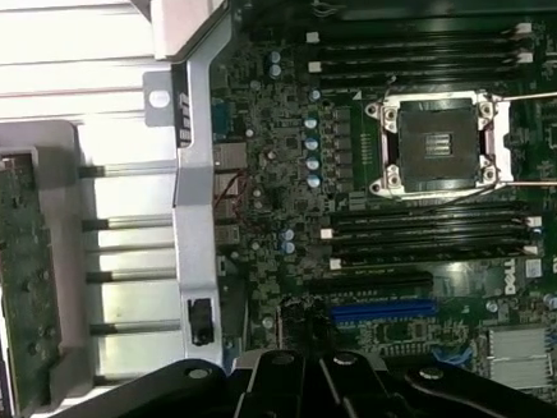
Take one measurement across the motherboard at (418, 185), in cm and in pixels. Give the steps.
Actual span ≈ 24.1 cm
Edges: (417, 21), (421, 354)
Span in the image = √((421 − 417)² + (354 − 21)²) = 333 px
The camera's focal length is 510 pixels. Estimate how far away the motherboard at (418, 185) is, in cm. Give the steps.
Depth = focal length × actual span ÷ span in the image = 510 × 24.1 ÷ 333 = 36.9 cm
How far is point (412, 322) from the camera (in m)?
0.367
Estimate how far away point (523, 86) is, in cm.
36.2
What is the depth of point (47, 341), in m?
0.340
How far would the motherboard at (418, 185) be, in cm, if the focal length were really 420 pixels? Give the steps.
Depth = focal length × actual span ÷ span in the image = 420 × 24.1 ÷ 333 = 30.4 cm
